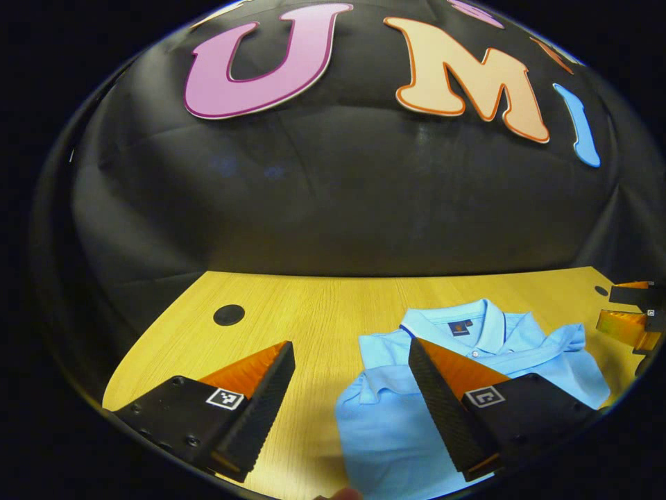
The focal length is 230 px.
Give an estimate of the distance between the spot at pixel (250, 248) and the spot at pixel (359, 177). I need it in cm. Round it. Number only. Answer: 24
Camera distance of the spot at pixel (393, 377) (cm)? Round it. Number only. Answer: 19
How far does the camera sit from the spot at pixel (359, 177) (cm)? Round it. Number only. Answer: 32
